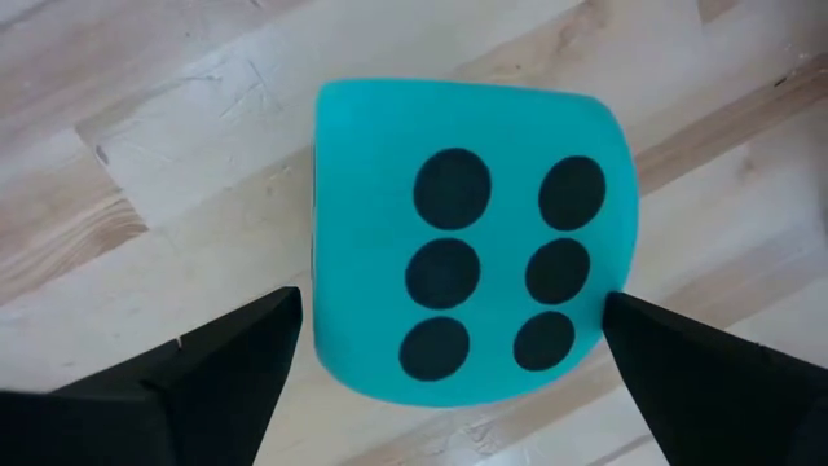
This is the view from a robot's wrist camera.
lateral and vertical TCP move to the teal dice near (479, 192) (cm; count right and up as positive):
0.3, 3.2
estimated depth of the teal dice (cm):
9.1
